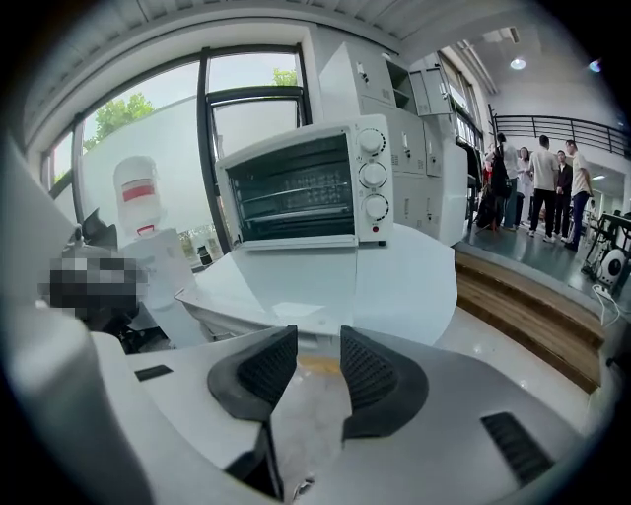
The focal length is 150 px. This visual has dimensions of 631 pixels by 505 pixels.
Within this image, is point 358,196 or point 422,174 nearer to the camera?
point 358,196

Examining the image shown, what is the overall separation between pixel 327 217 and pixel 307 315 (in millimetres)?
248

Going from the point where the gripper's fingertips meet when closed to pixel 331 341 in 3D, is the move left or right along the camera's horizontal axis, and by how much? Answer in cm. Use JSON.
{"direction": "right", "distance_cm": 2.2}

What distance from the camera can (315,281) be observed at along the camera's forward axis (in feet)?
0.740

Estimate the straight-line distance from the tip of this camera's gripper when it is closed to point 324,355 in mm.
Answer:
80

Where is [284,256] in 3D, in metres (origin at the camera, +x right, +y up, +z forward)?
(-0.074, -0.007, 0.332)

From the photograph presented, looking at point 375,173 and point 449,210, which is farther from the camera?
point 449,210

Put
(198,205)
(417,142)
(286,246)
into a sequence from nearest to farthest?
(286,246)
(417,142)
(198,205)

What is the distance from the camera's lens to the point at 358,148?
9.31 inches

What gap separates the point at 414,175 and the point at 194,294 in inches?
49.49

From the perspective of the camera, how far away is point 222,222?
3.638ft

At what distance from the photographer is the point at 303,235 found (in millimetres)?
368

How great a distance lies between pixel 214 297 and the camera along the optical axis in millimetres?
205

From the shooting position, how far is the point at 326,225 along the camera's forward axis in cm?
35.9

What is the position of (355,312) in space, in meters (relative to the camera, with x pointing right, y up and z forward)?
(0.043, -0.065, 0.158)

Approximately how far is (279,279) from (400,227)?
1.400ft

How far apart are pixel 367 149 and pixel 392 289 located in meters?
0.240

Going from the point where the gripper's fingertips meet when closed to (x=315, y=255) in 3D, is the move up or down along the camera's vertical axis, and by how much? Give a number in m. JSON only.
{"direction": "up", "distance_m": 0.049}

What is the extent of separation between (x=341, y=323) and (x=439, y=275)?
177 millimetres

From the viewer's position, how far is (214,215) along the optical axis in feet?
3.497

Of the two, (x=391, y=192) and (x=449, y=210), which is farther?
(x=449, y=210)

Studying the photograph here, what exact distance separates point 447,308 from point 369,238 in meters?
0.195

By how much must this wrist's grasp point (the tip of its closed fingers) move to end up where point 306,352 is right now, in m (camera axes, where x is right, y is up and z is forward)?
(-0.006, -0.065, 0.053)

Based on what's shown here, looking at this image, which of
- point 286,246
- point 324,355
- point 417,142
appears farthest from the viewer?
point 417,142

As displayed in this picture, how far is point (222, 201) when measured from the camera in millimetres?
360

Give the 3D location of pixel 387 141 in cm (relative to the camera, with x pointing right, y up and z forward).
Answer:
(12.9, 20.6, 21.9)

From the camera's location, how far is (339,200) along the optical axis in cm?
32.5
